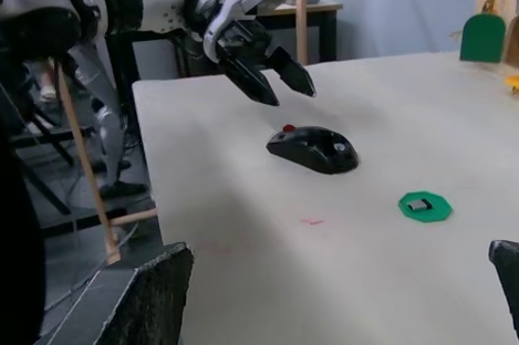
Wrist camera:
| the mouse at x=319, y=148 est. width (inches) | 1.9 |
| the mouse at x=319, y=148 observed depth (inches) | 18.3 |
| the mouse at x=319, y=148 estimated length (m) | 0.098 |
